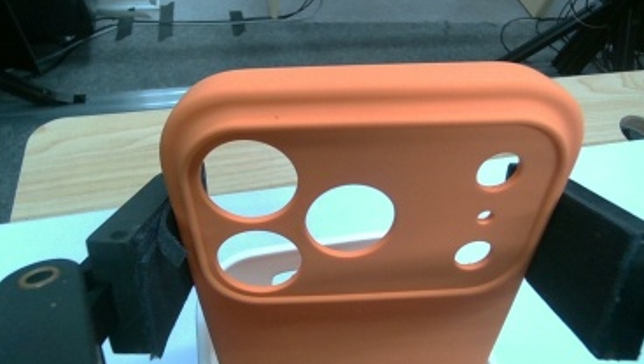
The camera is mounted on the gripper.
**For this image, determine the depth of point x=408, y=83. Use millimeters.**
64 mm.

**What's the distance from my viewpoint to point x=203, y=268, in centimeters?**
About 8.0 cm.

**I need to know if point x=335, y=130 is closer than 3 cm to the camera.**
no

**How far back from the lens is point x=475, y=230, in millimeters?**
About 78 mm from the camera.

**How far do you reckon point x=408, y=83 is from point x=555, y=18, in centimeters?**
Straight line: 203.9 cm.

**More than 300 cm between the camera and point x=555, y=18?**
no

